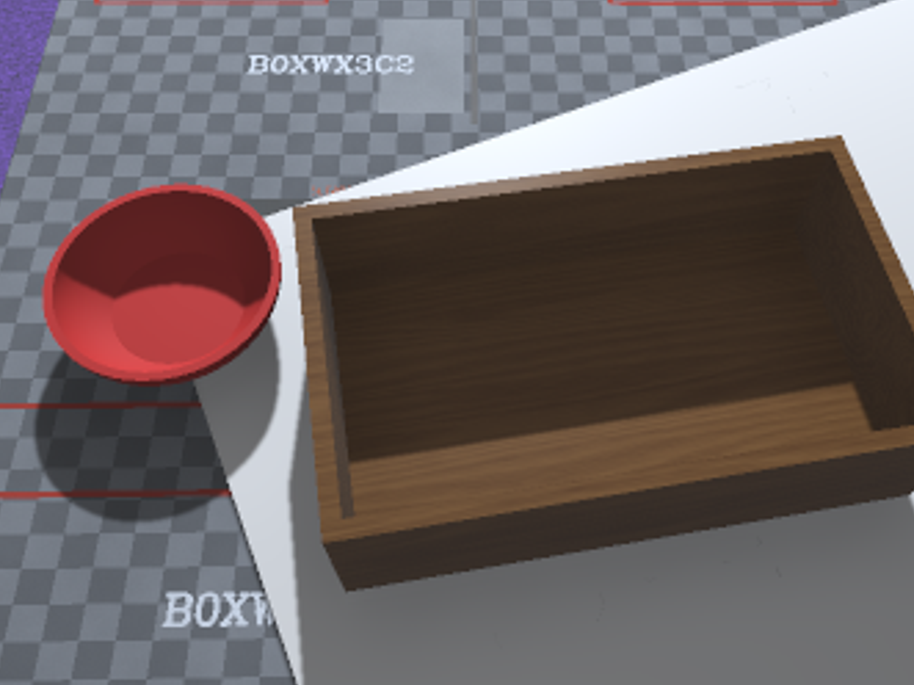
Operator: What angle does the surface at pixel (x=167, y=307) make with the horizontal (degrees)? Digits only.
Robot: 0
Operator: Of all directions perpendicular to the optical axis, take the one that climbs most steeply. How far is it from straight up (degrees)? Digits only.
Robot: 61
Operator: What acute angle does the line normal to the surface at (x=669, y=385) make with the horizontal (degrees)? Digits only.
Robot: 90
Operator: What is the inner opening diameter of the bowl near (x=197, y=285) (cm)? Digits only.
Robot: 9
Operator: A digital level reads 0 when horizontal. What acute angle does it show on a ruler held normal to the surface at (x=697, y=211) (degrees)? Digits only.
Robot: 0
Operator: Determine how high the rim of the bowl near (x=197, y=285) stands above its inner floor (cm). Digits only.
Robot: 2
